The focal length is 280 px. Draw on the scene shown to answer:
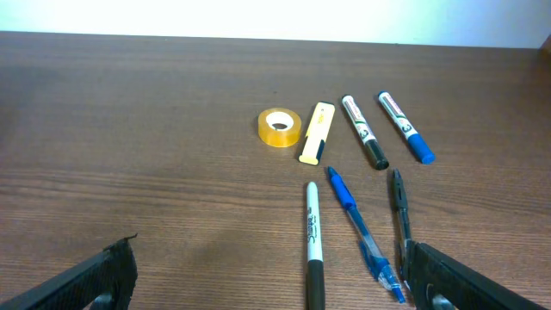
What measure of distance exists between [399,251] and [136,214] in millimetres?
245

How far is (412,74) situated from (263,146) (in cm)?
31.9

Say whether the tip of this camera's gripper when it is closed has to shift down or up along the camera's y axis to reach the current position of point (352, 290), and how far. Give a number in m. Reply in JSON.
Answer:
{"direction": "down", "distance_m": 0.073}

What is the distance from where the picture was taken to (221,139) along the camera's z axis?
0.347m

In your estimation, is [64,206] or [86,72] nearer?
[64,206]

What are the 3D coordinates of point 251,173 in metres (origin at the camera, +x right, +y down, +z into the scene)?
(-0.023, 0.021, 0.307)

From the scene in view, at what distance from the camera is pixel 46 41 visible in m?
0.538

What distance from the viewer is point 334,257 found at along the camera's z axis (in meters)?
0.240

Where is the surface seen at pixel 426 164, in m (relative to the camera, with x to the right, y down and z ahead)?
(0.179, 0.011, 0.324)

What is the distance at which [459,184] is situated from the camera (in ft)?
0.996

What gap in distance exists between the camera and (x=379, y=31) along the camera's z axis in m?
0.563

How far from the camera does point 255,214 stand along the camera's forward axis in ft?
0.883

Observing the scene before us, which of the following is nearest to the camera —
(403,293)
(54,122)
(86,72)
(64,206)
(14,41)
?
(403,293)

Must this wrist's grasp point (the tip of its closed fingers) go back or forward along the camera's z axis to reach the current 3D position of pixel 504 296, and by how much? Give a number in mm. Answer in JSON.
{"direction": "back", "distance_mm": 35}

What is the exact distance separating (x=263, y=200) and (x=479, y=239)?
0.675 ft

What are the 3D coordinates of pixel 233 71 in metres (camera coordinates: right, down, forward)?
(-0.066, -0.139, 0.471)

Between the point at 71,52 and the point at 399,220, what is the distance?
602 millimetres

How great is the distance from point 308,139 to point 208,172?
12.1 cm

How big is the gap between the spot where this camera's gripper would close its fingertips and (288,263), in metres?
0.152

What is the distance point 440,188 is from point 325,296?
17.9cm

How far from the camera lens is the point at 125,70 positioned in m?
0.466

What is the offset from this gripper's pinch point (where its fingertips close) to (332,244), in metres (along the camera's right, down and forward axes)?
(0.053, 0.045, 0.154)

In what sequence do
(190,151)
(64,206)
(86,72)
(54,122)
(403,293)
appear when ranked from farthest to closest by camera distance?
(86,72) → (54,122) → (190,151) → (64,206) → (403,293)

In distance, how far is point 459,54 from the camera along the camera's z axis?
1.793 feet

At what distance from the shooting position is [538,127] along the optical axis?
1.258 feet

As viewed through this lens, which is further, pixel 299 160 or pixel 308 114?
pixel 308 114

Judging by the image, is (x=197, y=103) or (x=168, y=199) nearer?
(x=168, y=199)
